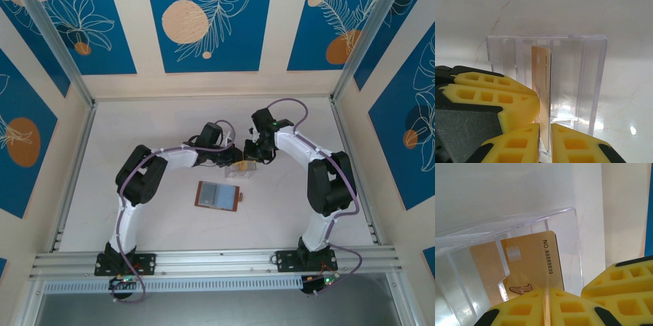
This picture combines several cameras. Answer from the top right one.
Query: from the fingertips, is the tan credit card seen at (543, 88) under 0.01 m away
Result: No
